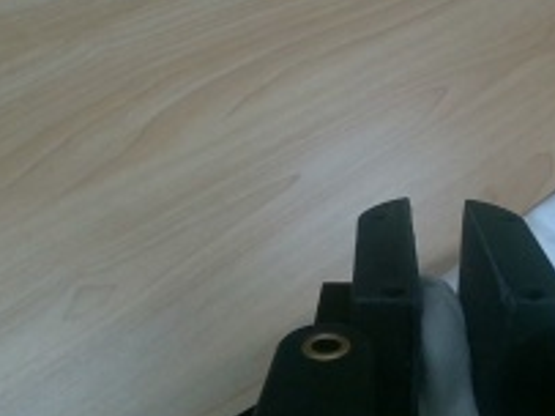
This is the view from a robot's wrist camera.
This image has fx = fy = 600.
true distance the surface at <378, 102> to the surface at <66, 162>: 0.15 meters
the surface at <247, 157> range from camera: 0.28 meters
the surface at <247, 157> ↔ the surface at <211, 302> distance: 0.07 meters
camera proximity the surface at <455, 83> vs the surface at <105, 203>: the surface at <105, 203>
